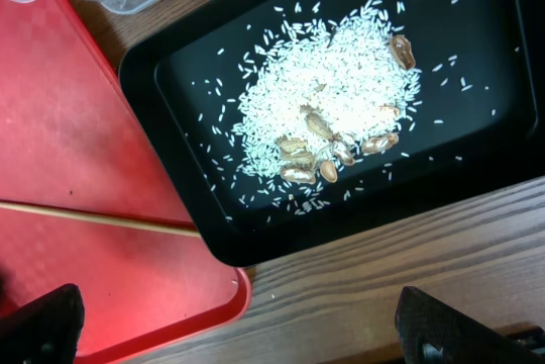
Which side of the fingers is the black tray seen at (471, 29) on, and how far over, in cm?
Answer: That's 15.5 centimeters to the right.
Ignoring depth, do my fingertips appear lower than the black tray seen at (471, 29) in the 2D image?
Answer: Yes.
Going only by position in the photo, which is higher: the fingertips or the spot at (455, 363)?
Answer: In the photo, the fingertips appear higher than the spot at (455, 363).
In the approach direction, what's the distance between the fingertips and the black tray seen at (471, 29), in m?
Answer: 0.170 meters more.
